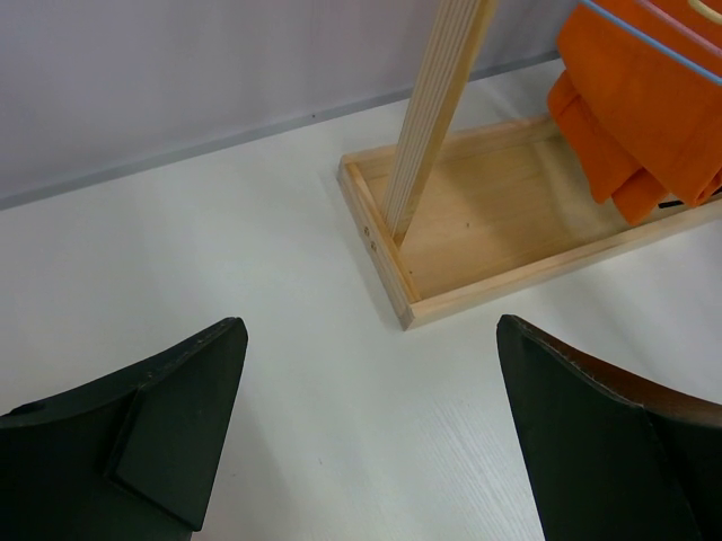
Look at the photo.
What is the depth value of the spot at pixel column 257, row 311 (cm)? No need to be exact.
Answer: 51
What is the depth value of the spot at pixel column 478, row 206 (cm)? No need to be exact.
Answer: 63
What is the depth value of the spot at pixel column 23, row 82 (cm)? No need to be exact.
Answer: 44
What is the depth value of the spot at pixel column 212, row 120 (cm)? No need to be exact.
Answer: 60
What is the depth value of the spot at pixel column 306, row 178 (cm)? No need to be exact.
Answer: 61
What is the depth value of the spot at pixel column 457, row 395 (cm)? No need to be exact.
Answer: 50
